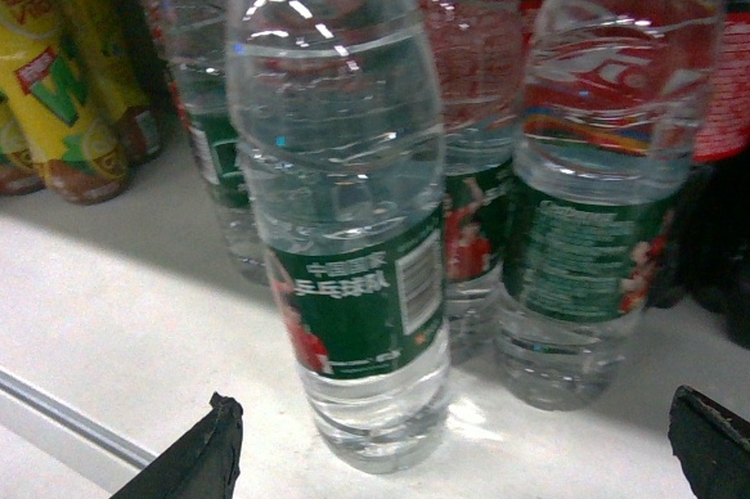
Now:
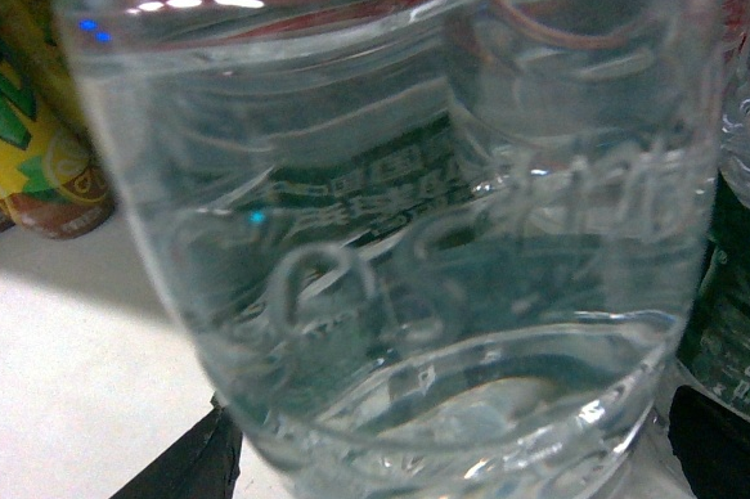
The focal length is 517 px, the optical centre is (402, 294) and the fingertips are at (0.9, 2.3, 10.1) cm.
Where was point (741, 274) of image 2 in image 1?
[525, 219]
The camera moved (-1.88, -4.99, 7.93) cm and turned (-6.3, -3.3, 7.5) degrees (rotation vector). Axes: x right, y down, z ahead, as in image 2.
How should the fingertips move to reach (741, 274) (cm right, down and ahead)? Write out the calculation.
Match in image 1: (525, 219)
Lens distortion: small
Corrected for the turn = (525, 219) rotated by (6.3, 3.3, -7.5) degrees = (545, 140)
Parallax in x = 545 − 741 = -196 px
Pixels from centre = 545 − 402 = 143 px
Depth = (focal length × move right − pixels from centre × move ahead) / parallax = (517 × (-1.88) − 143 × 7.93) / (-196) = (-971.96 − 1133.99) / (-196) = -2105.95 / (-196) = 10.7 cm
Right of the camera = (x − centre x) × depth / focal length = (741 − 402) × 10.7 / 517 = 7.0 cm
Down from the camera = (y − centre y) × depth / focal length = (274 − 294) × 10.7 / 517 = -0.4 cm
Offset = (right, down, depth) − fingertips = (7.0, -0.4, 10.7) − (0.9, 2.3, 10.1) = (6.1, -2.7, 0.6) cm
Between the fingers? no
